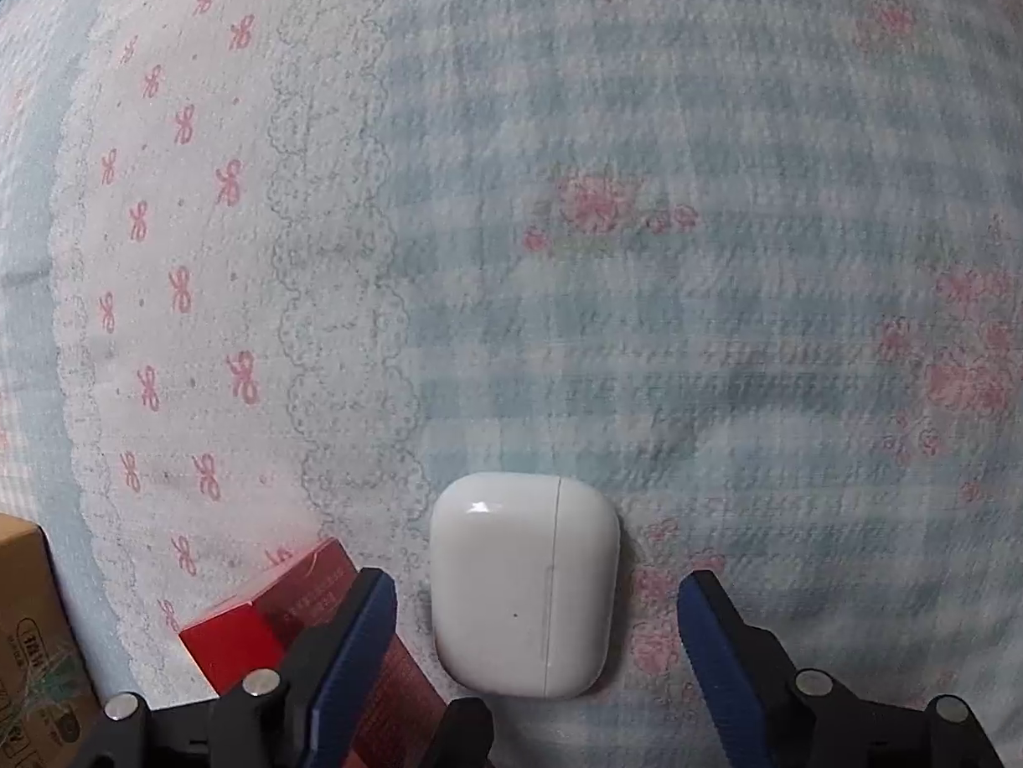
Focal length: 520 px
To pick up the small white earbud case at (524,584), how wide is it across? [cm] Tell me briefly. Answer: Measured across, the small white earbud case at (524,584) comes to 4.3 cm.
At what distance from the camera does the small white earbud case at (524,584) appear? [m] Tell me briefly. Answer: The small white earbud case at (524,584) is at a depth of 0.111 m.
